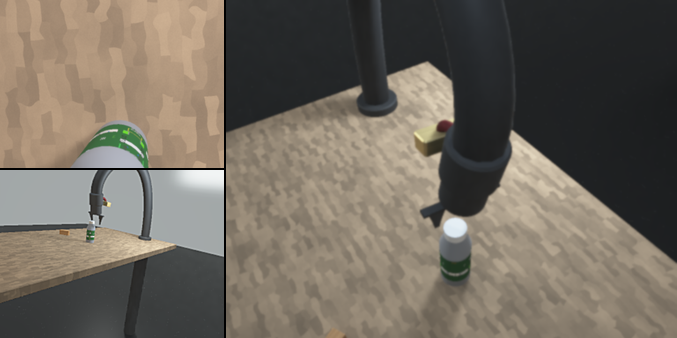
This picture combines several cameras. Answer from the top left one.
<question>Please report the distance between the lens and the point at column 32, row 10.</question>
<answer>approximately 8.0 inches</answer>
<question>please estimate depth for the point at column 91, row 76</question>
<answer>approximately 7.9 inches</answer>
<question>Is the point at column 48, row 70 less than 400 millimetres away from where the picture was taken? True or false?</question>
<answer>true</answer>
